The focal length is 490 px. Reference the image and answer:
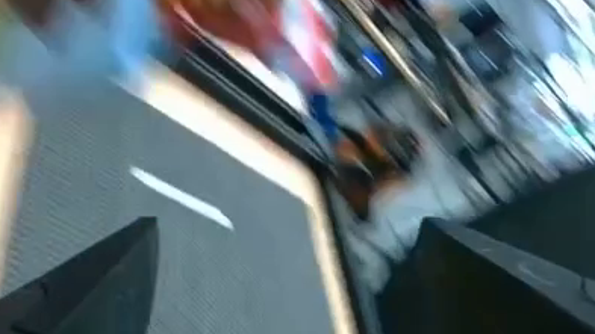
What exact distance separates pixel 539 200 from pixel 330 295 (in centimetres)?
241.6

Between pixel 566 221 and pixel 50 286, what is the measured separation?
2.69 metres

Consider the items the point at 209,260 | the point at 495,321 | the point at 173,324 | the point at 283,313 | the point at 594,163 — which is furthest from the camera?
the point at 594,163

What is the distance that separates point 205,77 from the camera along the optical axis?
51.1cm

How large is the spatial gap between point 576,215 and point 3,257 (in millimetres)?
2608

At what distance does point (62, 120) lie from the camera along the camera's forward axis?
328 mm

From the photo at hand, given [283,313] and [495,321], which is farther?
[283,313]

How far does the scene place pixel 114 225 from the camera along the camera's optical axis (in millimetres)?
324

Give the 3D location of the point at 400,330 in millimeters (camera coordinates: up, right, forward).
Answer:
(-817, 504, 2533)

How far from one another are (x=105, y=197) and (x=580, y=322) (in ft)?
1.02

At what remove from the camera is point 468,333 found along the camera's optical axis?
9.2cm

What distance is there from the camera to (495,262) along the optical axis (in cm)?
8.5

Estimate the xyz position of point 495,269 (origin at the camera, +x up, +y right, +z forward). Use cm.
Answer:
(-1.7, 3.2, 8.4)

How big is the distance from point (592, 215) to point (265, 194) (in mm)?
2288

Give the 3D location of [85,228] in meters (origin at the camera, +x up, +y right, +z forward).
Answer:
(-0.040, -0.137, 0.301)

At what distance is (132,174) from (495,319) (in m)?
0.32

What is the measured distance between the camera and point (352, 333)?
1.763 feet

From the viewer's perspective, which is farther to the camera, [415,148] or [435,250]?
[415,148]

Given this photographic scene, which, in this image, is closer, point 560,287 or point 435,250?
point 560,287

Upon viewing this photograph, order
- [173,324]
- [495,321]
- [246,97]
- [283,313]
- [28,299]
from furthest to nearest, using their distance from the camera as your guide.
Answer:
[246,97] → [283,313] → [173,324] → [495,321] → [28,299]

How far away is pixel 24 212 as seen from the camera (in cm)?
26.9

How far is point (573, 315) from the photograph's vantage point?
0.07m

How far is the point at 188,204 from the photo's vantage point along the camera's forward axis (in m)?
0.41
